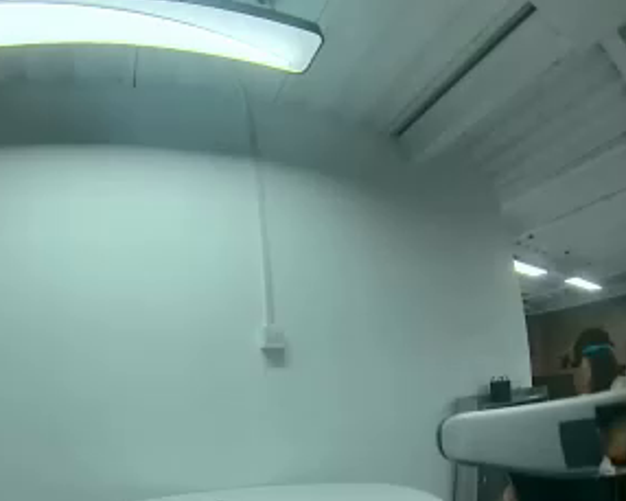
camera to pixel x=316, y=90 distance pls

5.9 ft

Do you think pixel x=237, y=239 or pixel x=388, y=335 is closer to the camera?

pixel x=237, y=239

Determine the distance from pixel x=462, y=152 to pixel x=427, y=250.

3.2 ft

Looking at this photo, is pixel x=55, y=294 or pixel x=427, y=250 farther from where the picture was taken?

pixel x=427, y=250

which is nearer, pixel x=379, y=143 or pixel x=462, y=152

pixel x=379, y=143

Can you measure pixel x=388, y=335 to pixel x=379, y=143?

3.8 ft

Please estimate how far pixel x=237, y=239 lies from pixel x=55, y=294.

2.4 ft

